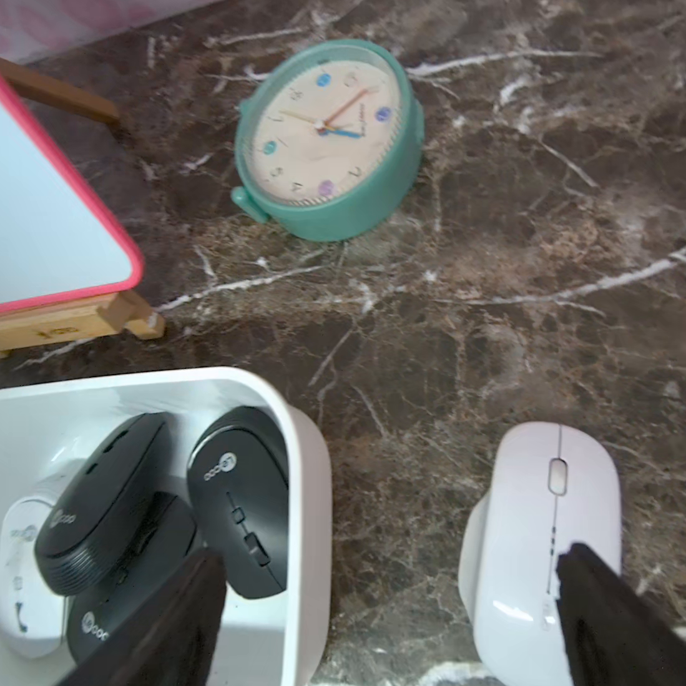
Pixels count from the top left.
Query: The end black mouse located at (x=86, y=535) closer than 83 mm to the fingertips? Reply YES or NO.
Result: NO
Query: Does the end effector need a leftward or rightward shift to align with the smooth white mouse located at (x=548, y=506)? Use a full sentence.
Result: Measured against the claw, the smooth white mouse located at (x=548, y=506) lies right.
Query: What's the approach-axis offset to the smooth white mouse located at (x=548, y=506) from the fingertips? Use a full sentence.
Result: Counting only the direction the gripper points, the smooth white mouse located at (x=548, y=506) is ahead of the jaw tips by 73 mm.
